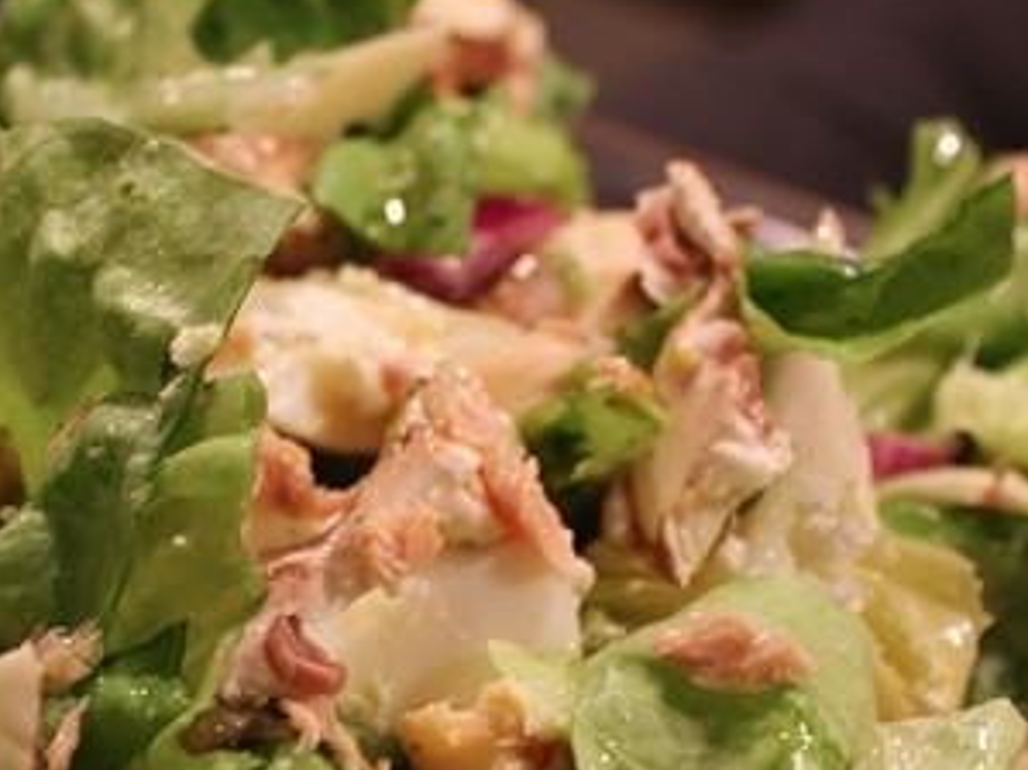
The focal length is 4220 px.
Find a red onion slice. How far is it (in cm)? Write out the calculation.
Location: (486, 249)
Edge pixels: (403, 283), (558, 207)
Span in pixels = √((558 - 403)² + (283 - 207)²) = 173 px
Physical span ≈ 2.1 cm
Distance from the camera = focal length · physical span / span in pixels = 4220 · 2.1 / 173 = 51.2 cm
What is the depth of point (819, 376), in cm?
47.0
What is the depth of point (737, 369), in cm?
46.2
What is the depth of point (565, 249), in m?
0.503
